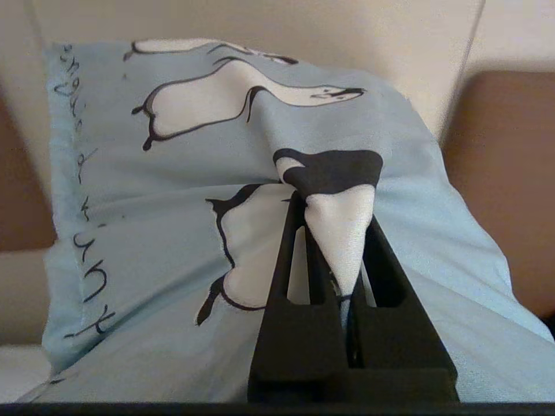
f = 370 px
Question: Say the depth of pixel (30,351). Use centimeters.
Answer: 63.2 centimeters

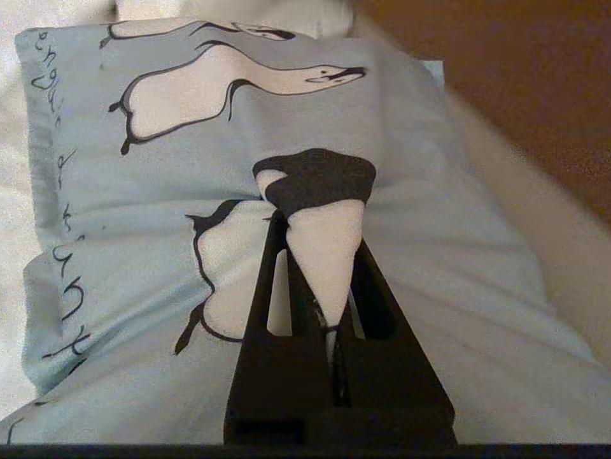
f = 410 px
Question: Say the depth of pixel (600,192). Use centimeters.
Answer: 41.0 centimeters

